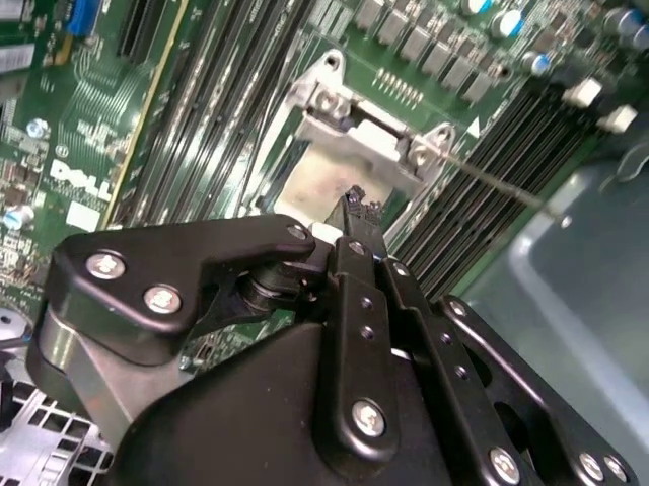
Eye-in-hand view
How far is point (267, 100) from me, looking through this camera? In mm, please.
The depth is 161 millimetres.
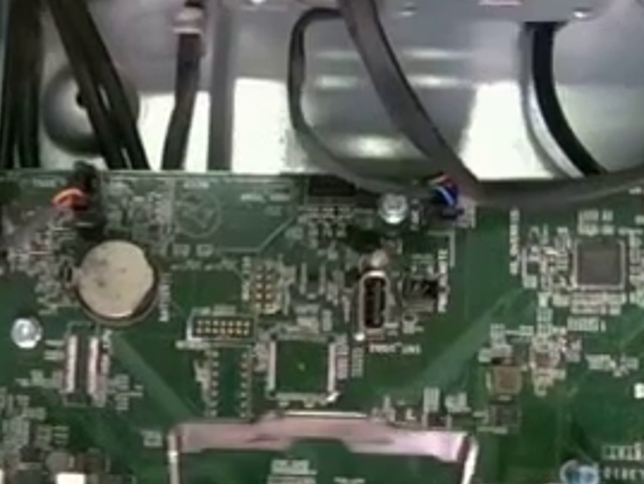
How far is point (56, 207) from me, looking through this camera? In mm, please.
The depth is 228 millimetres.
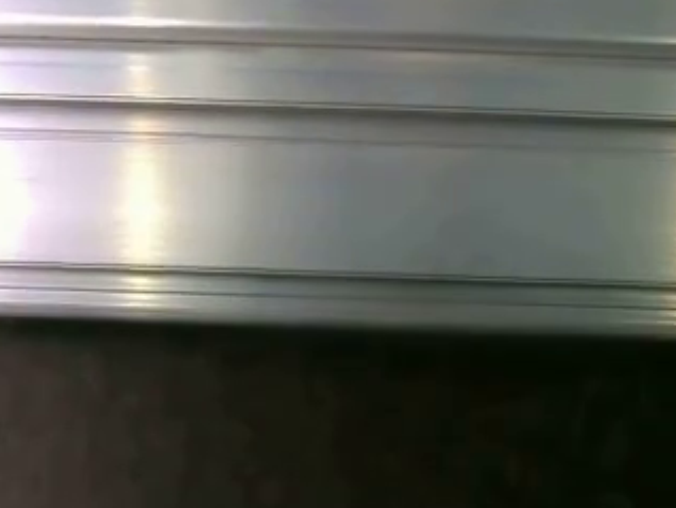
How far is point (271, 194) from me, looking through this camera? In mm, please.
The depth is 206 millimetres.
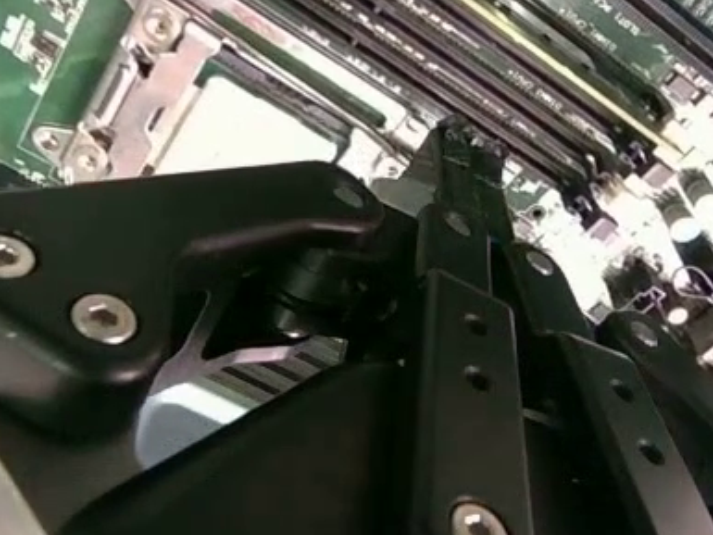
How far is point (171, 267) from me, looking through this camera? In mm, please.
The depth is 86 millimetres.
